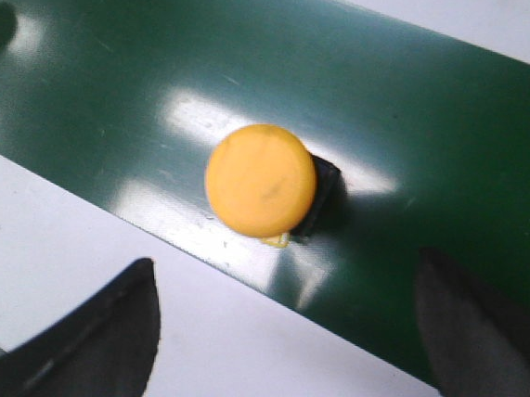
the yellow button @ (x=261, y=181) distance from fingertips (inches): 2
